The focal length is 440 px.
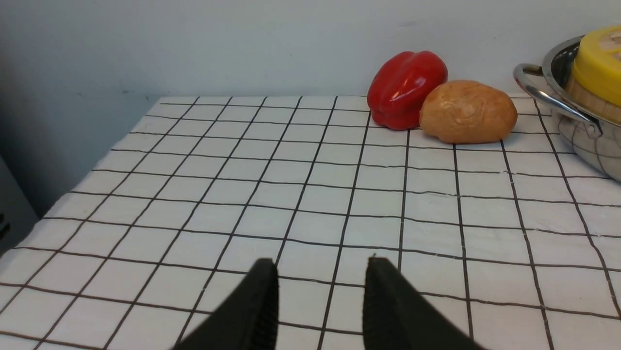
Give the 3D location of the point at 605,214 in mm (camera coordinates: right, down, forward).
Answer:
(240, 28, 360)

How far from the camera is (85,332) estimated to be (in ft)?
0.956

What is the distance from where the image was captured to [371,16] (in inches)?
20.25

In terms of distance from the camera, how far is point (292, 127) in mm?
510

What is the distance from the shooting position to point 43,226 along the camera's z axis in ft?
1.254

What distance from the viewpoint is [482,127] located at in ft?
1.409

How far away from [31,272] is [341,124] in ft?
1.091

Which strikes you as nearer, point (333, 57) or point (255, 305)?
point (255, 305)

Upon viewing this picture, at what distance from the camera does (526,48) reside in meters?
0.519

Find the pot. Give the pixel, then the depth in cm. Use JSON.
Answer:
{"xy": [587, 131], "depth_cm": 37.4}

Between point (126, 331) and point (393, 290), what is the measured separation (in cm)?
25.3

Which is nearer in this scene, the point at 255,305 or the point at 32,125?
the point at 255,305

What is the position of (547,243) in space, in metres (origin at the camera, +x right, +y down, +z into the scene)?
(0.180, 0.048, 0.336)

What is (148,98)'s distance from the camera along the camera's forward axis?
2.022 ft

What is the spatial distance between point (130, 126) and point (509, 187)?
520 mm

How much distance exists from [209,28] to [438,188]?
344 millimetres

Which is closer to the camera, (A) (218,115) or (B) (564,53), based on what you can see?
(B) (564,53)

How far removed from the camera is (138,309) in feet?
1.001
